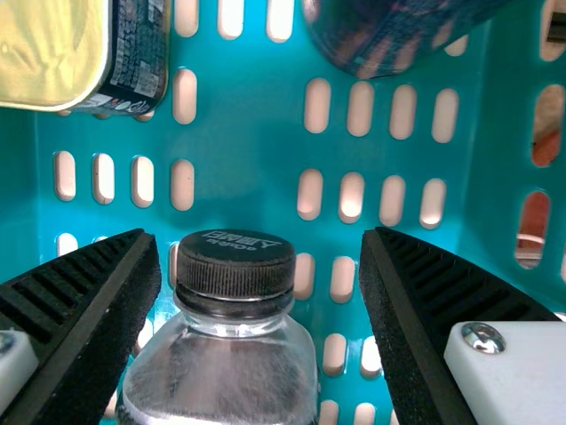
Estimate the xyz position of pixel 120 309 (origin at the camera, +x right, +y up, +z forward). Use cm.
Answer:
(-4.2, -2.5, 8.9)

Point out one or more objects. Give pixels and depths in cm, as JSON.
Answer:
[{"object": "tin", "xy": [53, 52], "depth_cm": 9.7}, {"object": "coffee bottle", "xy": [221, 372], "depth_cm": 10.1}]

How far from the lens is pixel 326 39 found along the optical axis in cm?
11.8

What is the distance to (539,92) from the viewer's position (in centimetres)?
11.4

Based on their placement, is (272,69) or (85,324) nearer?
(85,324)

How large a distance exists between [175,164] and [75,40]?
0.202ft

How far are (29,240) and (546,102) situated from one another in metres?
0.210

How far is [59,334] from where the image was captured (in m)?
0.073

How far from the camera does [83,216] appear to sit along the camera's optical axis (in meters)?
0.156

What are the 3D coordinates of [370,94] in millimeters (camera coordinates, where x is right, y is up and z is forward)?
(37, 49, 143)

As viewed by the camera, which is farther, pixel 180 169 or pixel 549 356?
pixel 180 169

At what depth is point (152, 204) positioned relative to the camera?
0.504ft

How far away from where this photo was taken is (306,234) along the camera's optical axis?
0.155m

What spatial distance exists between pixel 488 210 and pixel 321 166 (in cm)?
6.9

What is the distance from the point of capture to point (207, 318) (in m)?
0.105

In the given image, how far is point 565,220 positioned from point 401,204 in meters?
0.059

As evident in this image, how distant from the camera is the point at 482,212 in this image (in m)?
0.139

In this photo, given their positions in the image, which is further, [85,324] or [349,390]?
[349,390]
